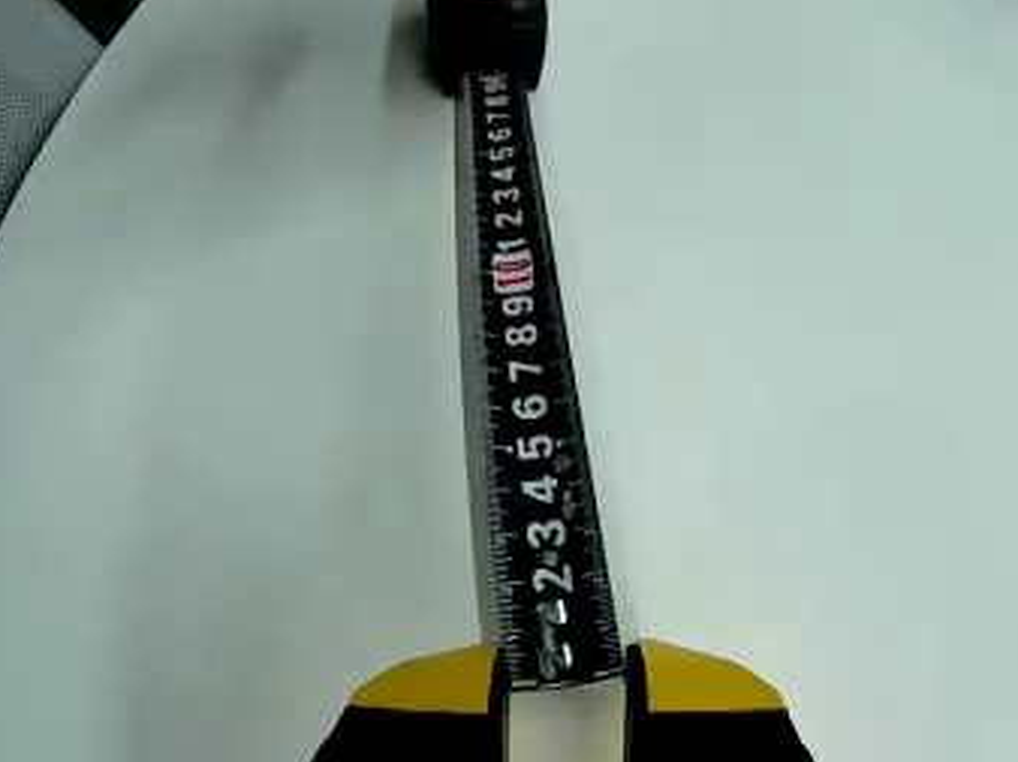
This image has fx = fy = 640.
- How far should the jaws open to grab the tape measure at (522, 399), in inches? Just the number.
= 1.0
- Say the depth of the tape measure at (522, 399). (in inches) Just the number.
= 5.8
